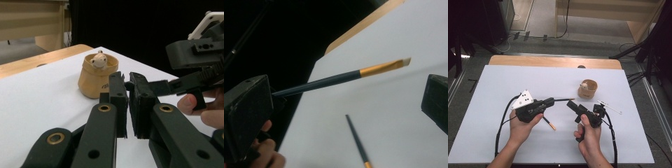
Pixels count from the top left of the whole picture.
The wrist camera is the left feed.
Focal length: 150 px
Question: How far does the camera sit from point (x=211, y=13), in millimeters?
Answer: 179 millimeters

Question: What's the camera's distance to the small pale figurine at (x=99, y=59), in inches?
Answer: 11.0 inches

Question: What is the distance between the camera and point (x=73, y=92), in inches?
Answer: 13.4 inches

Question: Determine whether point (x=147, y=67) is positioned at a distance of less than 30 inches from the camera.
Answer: yes

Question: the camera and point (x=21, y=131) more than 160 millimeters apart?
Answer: yes

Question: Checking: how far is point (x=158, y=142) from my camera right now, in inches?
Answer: 3.1 inches

